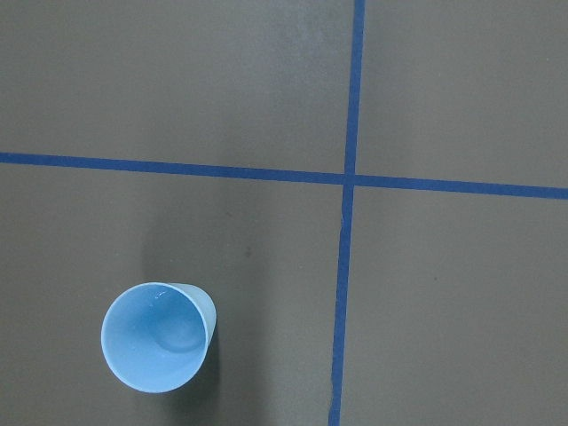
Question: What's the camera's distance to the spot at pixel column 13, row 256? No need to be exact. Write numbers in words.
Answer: three hundred eighty-three millimetres

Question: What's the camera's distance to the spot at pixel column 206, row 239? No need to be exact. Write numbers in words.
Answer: three hundred eighty millimetres

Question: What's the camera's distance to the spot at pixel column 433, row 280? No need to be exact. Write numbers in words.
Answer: three hundred seventy-two millimetres

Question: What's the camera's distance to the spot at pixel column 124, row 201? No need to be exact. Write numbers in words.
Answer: three hundred eighty-four millimetres

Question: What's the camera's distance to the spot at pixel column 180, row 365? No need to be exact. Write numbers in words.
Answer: three hundred thirty-eight millimetres

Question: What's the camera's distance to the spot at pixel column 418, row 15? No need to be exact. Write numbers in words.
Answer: three hundred eighty-seven millimetres

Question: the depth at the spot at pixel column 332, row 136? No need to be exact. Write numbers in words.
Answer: three hundred eighty-two millimetres

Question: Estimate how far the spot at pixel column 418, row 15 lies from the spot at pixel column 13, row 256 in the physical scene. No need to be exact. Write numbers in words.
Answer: four hundred forty-four millimetres

